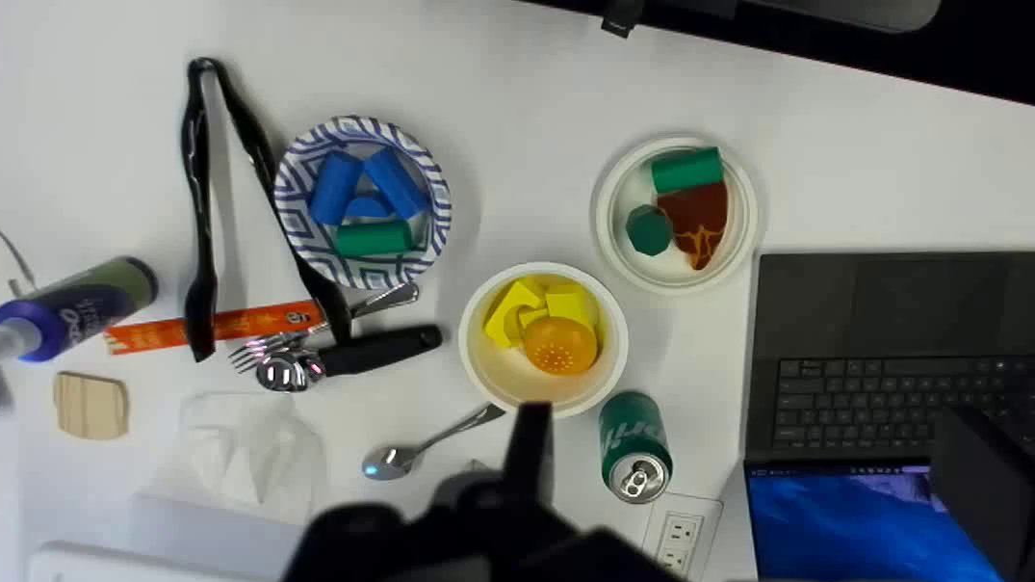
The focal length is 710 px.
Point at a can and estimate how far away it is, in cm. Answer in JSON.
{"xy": [634, 447], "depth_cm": 61.6}
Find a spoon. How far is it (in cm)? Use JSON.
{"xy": [392, 463], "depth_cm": 72.7}
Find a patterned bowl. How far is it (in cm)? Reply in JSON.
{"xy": [298, 197], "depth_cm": 60.7}
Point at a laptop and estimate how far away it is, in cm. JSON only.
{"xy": [882, 405], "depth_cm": 73.6}
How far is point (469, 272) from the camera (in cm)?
67.6
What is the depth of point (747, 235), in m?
0.66
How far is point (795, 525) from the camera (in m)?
0.73
